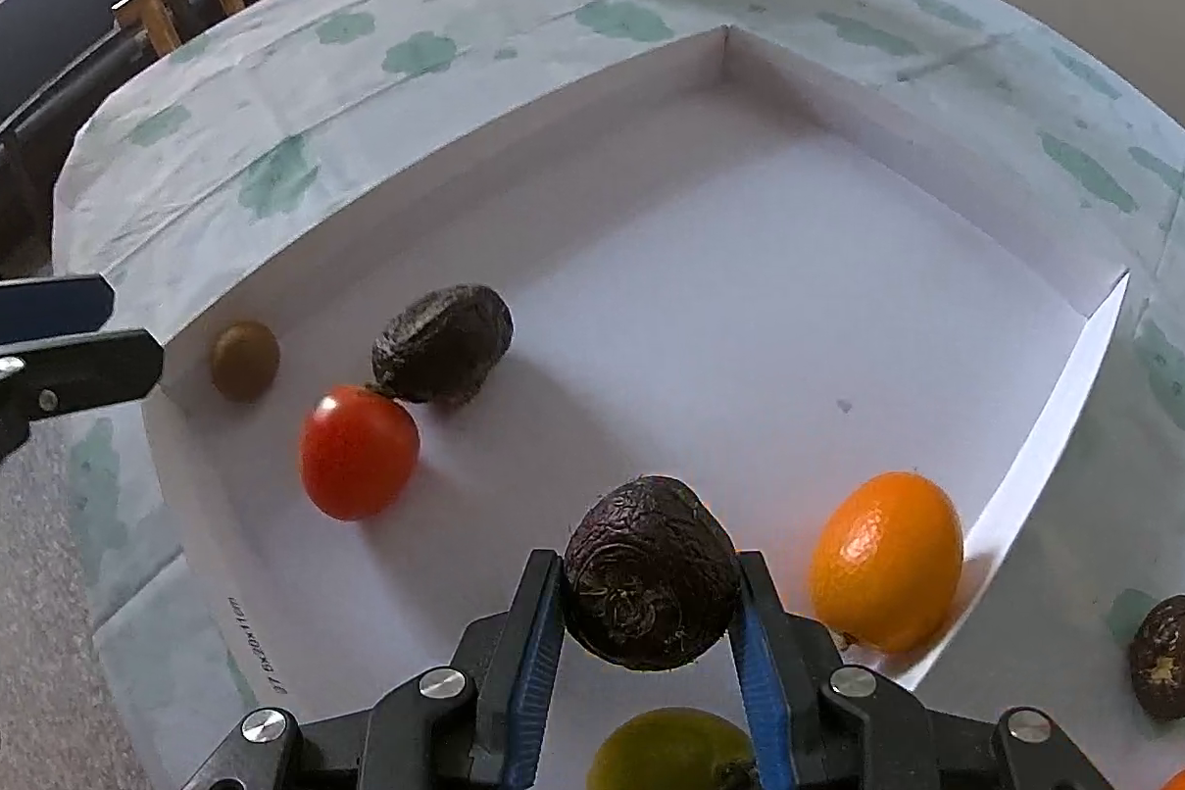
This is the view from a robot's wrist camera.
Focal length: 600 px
* **the dark brown fruit located at column 650, row 565 width:** 3 cm.
* **distance from camera to the dark brown fruit located at column 650, row 565:** 10 cm.
* **the dark brown fruit located at column 650, row 565 to the tray located at column 770, row 290 dist:** 12 cm.
